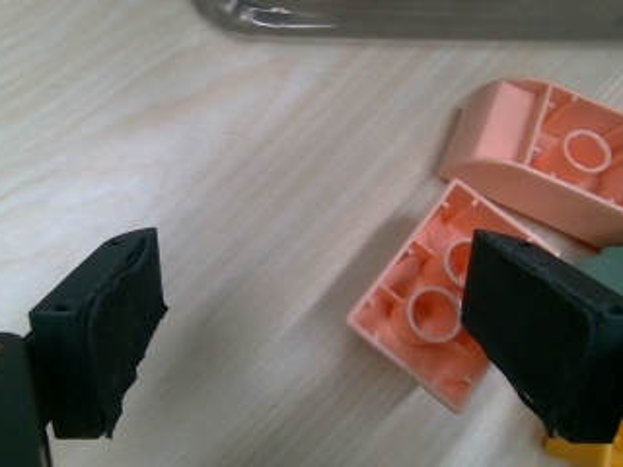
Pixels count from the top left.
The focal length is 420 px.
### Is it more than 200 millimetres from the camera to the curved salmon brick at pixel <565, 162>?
no

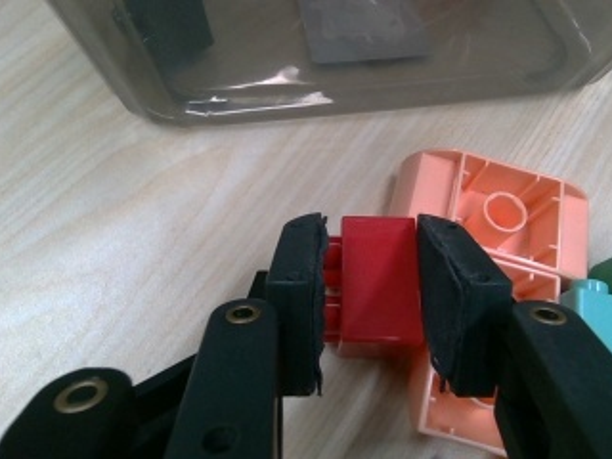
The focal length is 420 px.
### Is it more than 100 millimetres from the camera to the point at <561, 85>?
yes

